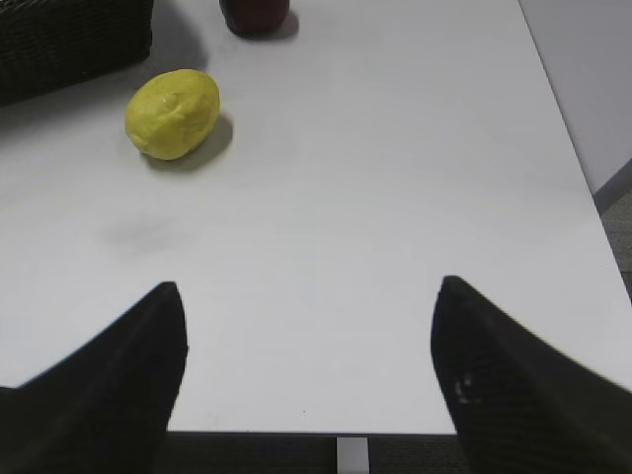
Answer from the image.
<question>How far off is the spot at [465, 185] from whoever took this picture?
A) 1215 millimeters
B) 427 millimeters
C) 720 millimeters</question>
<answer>B)</answer>
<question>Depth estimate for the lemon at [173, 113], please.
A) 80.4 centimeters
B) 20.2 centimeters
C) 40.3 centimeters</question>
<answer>C)</answer>
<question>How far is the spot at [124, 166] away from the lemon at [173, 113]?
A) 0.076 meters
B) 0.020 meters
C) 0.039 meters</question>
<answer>A)</answer>
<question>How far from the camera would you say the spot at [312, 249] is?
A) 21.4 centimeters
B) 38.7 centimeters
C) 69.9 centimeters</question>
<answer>B)</answer>
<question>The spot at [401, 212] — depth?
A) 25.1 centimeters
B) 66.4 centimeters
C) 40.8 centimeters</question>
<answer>C)</answer>
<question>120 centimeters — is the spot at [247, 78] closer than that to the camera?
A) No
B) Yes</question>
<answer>B)</answer>
